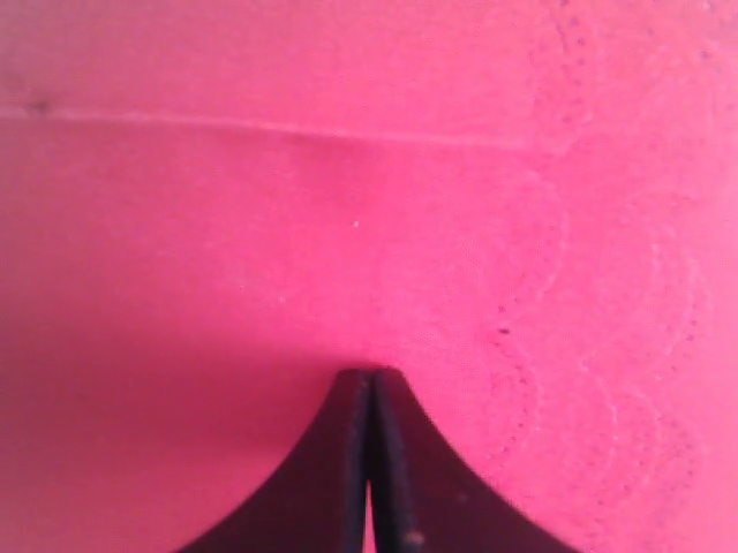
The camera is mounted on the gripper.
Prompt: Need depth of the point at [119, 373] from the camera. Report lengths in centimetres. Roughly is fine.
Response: 12 centimetres

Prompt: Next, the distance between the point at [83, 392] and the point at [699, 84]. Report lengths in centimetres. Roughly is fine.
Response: 13 centimetres

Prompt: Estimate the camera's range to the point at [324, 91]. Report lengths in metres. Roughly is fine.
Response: 0.10 metres

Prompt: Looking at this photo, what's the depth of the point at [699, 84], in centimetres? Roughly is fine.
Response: 10 centimetres

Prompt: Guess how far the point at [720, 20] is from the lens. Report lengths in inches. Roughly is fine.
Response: 4 inches

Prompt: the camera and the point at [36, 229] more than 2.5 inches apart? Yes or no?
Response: Yes

